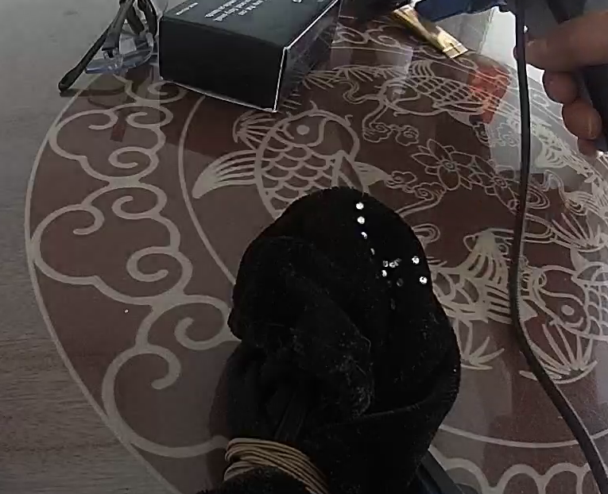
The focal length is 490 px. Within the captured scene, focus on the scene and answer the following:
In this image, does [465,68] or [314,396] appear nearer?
[314,396]

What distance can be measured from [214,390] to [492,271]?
0.113 meters

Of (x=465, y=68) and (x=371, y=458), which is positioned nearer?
(x=371, y=458)

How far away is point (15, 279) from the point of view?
0.423ft

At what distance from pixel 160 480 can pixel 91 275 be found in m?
0.066

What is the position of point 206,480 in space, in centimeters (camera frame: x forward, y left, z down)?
(10.6, 2.1, 5.5)

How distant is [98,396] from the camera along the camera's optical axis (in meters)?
0.113

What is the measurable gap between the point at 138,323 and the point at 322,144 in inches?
4.42

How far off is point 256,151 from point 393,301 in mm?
101

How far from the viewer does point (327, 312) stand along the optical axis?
10.4cm

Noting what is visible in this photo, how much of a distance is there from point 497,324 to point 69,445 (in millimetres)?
139

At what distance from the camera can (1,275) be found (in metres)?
0.129

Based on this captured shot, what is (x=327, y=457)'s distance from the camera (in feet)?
0.297

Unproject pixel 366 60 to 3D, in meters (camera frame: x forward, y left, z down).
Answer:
(0.273, -0.042, -0.108)

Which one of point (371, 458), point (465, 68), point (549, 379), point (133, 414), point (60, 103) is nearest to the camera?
point (371, 458)

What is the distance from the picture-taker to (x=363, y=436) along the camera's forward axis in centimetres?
9.2

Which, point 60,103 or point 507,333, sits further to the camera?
point 60,103

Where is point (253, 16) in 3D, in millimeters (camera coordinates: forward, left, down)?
(204, 17, -104)

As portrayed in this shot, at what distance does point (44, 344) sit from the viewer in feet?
0.388

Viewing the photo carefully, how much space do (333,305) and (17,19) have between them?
11.30 inches

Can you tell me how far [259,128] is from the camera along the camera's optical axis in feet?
0.667

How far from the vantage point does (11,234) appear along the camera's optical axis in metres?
0.140

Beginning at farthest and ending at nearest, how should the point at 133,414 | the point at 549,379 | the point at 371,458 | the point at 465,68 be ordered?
the point at 465,68 → the point at 549,379 → the point at 133,414 → the point at 371,458
